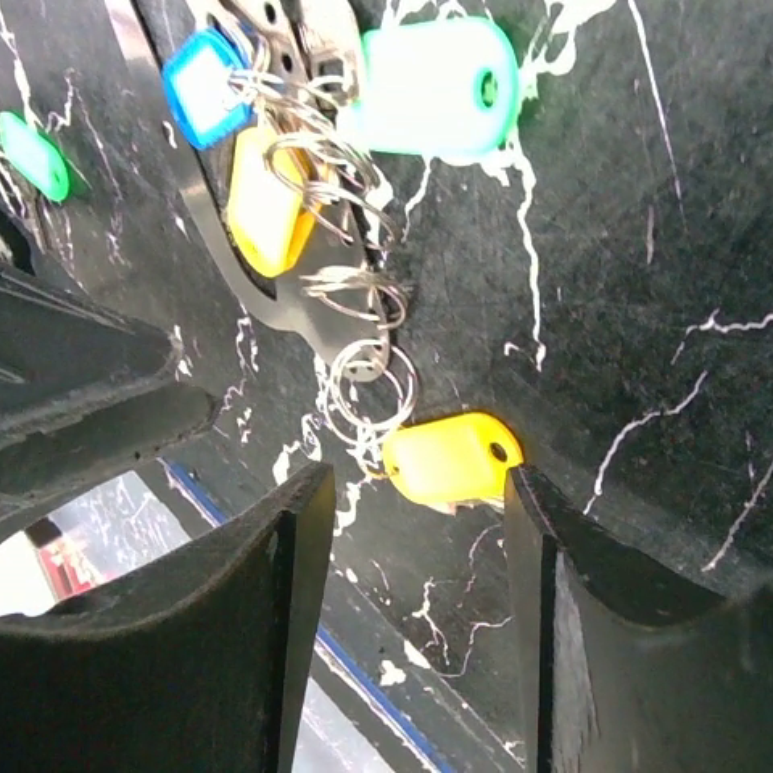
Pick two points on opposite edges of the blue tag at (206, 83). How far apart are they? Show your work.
True size ≈ 2.3 cm
Edges: (184, 43), (234, 131)
Size in the image = √((234 − 184)² + (131 − 43)²) = 101 px
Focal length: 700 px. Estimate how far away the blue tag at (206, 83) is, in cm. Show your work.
Depth = focal length × true size ÷ size in the image = 700 × 2.3 ÷ 101 = 15.9 cm
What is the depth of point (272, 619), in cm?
9.8
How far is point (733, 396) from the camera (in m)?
0.123
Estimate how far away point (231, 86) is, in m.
0.156
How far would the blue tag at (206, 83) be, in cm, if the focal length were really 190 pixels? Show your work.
Depth = focal length × true size ÷ size in the image = 190 × 2.3 ÷ 101 = 4.3 cm
